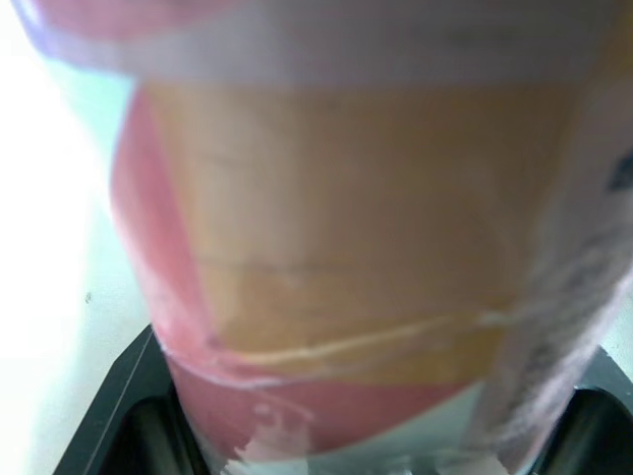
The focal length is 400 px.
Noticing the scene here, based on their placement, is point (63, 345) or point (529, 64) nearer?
point (529, 64)

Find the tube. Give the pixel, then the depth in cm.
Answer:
(351,246), 4.7 cm

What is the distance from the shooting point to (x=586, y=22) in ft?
0.213

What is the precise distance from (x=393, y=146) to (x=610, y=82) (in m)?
0.053

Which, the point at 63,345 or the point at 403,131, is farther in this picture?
the point at 63,345

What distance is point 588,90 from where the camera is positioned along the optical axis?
0.069 meters

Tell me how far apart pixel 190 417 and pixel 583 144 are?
8.1 cm

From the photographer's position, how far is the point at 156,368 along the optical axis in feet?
0.199

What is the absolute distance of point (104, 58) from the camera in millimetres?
68

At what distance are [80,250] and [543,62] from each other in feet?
0.504

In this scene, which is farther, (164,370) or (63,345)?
(63,345)

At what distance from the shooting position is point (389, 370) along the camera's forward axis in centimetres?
4.6

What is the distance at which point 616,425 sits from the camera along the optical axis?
2.40 inches

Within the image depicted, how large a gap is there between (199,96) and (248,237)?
0.019 meters

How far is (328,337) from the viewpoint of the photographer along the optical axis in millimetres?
48

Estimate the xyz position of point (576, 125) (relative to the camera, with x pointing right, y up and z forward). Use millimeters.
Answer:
(45, 19, 68)

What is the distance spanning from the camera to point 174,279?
56mm

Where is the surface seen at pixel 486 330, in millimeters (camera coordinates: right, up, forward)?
(21, -12, 50)
